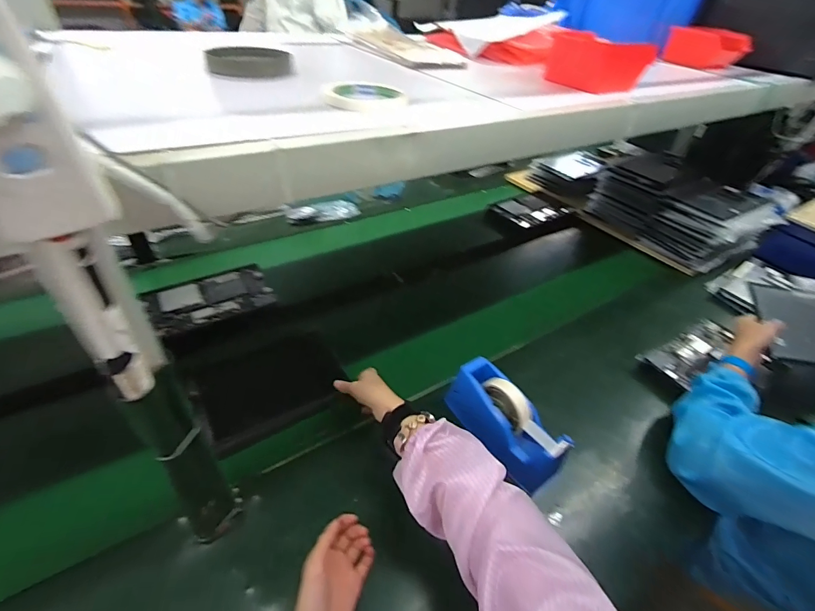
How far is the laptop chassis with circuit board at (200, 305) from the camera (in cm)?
84.0
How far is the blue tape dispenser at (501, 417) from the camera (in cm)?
62.6
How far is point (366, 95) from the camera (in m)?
0.46
